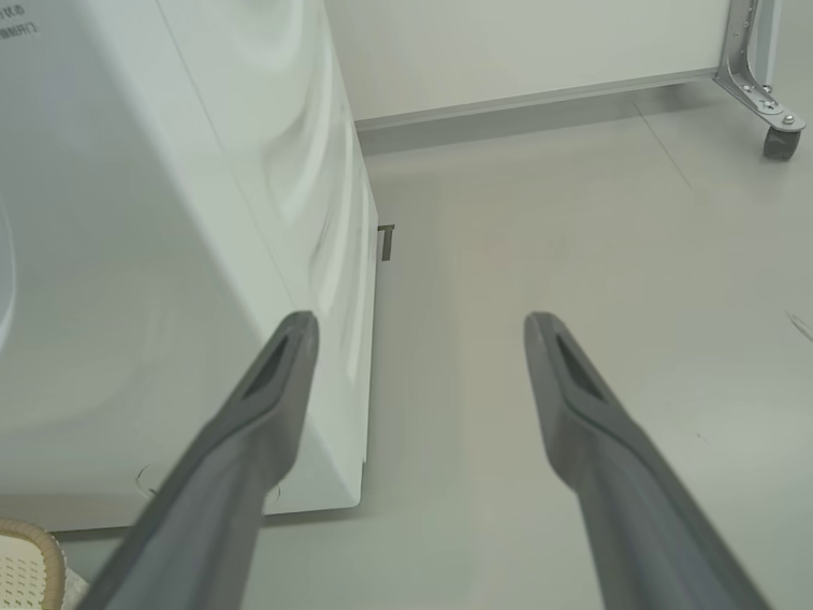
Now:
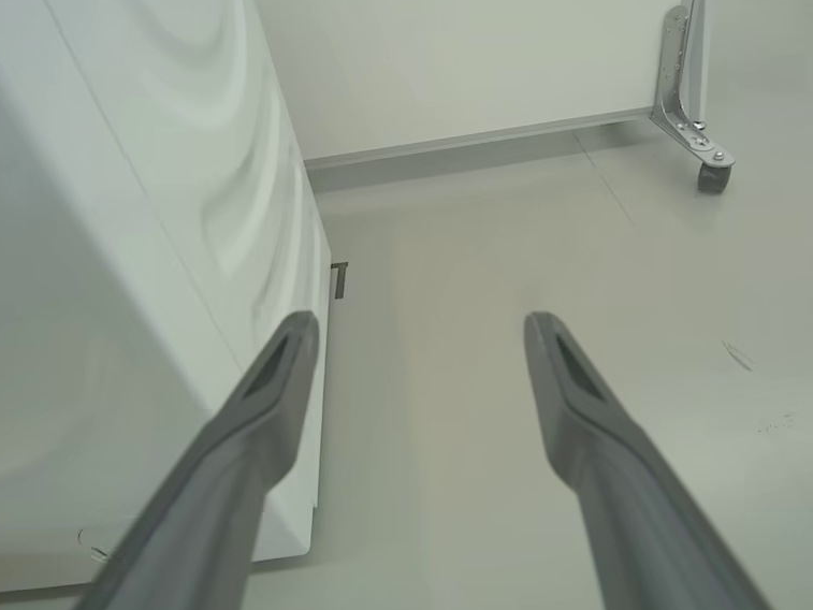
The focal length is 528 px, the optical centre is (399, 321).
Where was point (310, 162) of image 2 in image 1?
[360, 123]
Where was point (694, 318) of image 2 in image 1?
[757, 287]
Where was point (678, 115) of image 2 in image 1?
[744, 76]
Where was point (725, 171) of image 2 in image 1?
[794, 135]
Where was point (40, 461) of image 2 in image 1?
[103, 401]
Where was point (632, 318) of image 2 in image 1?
[690, 286]
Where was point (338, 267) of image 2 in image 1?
[385, 230]
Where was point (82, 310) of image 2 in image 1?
[151, 246]
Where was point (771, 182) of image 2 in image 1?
out of view
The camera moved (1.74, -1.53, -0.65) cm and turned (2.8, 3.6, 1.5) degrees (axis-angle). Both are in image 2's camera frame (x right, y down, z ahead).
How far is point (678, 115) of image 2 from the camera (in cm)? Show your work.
Same point in image 1: (744, 76)
Lens distortion: small
Corrected for the turn = (744, 76) rotated by (-2.8, -3.6, -1.5) degrees = (686, 107)
Disparity in x = 686 − 678 = 8 px, too small to triangulate
Estimated depth ≈ 86.0 cm
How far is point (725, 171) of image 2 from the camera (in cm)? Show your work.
Same point in image 1: (794, 135)
Lens distortion: too large to triangulate
Estimated depth ≈ 75.6 cm
